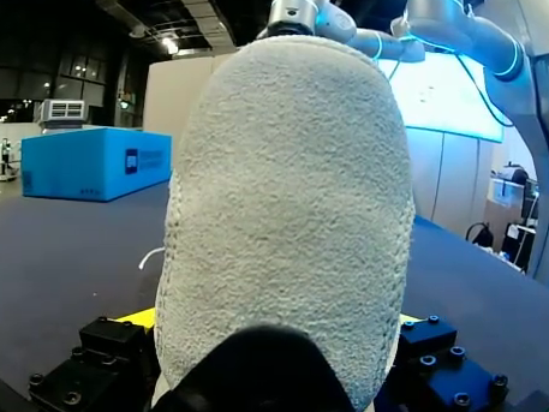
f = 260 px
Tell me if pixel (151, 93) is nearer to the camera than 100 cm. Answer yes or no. No
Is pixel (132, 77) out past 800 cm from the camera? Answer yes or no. No
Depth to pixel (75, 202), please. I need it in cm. I'd say 39 cm.
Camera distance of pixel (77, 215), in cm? It's 31 cm away.
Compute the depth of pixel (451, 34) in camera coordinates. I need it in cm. It's about 31 cm away.
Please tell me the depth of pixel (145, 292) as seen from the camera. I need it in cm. 16 cm.
